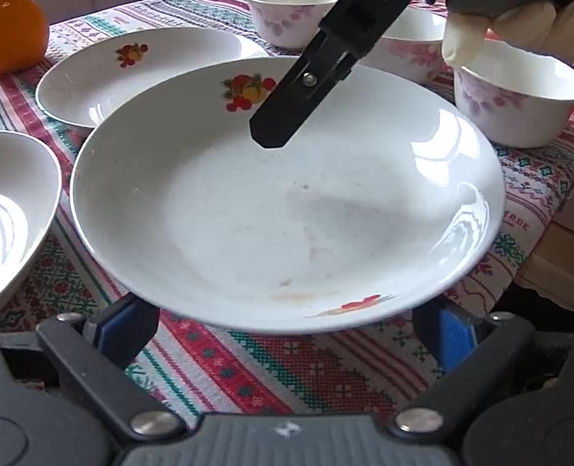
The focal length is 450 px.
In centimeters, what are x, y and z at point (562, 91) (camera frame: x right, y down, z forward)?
(21.3, -10.3, 28.8)

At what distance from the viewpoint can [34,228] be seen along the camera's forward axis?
21.8 centimetres

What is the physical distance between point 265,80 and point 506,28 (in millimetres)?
129

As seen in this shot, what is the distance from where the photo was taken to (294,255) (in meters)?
0.174

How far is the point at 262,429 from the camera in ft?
0.203

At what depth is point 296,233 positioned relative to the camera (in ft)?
0.597

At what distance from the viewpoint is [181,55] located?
377mm

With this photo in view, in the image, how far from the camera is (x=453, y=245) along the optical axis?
6.07 inches

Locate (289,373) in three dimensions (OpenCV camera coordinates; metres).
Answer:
(0.001, 0.057, 0.177)

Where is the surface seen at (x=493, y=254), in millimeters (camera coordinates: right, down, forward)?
(108, 13, 221)

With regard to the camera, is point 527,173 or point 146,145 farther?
point 527,173

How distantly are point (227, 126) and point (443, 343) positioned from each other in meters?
0.158

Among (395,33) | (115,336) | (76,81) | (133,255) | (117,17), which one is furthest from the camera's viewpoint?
(117,17)

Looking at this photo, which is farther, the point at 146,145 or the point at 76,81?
the point at 76,81

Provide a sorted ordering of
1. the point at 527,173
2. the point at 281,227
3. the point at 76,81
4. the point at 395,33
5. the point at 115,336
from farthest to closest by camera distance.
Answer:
the point at 395,33 > the point at 76,81 > the point at 527,173 > the point at 281,227 > the point at 115,336

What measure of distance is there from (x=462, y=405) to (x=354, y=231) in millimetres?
117

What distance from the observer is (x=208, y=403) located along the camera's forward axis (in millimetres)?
167

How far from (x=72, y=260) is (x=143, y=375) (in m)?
0.081

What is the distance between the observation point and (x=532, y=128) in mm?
268

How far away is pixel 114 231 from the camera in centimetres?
15.8

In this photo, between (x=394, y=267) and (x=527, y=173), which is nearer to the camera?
(x=394, y=267)

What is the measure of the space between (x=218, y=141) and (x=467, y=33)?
0.133m

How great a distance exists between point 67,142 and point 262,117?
19.7 cm
